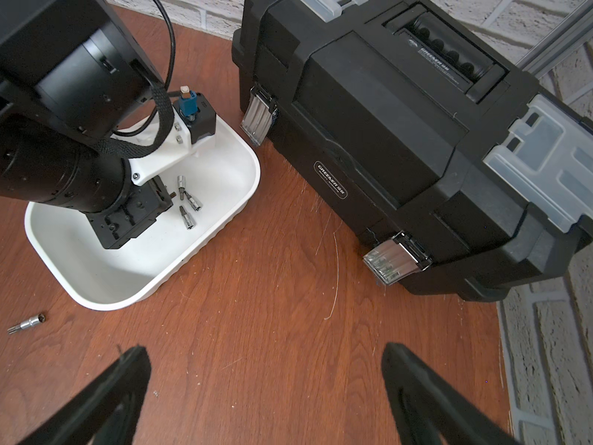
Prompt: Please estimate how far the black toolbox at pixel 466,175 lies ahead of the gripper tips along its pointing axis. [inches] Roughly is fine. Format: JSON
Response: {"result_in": 6}

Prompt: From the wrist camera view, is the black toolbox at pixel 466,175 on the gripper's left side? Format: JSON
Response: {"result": false}

